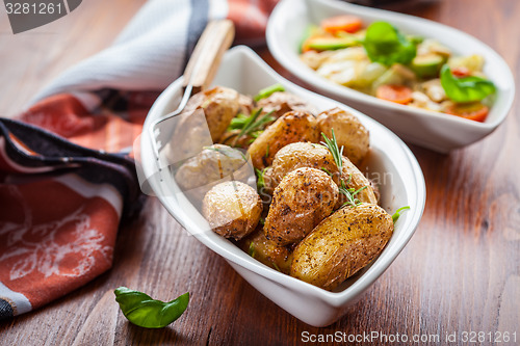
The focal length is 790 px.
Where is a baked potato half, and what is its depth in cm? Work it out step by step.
Location: (341, 245)
Opposite edges: (294, 276), (387, 213)
Apparent size = √((387 − 294)² + (276 − 213)²) = 112 px
Physical size ≈ 6.5 cm
Depth = focal length × physical size / apparent size = 790 × 6.5 / 112 = 45.8 cm
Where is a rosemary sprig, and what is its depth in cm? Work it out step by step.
Location: (340, 168)
Opposite edges: (322, 132), (355, 206)
Apparent size = √((355 − 322)² + (206 − 132)²) = 81 px
Physical size ≈ 5.1 cm
Depth = focal length × physical size / apparent size = 790 × 5.1 / 81 = 49.7 cm
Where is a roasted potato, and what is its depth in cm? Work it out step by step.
Location: (322, 163)
Opposite edges: (277, 153), (372, 187)
Apparent size = √((372 − 277)² + (187 − 153)²) = 101 px
Physical size ≈ 6.3 cm
Depth = focal length × physical size / apparent size = 790 × 6.3 / 101 = 49.3 cm
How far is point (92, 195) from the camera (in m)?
0.586
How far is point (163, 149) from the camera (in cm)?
53.8
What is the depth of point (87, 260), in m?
0.537
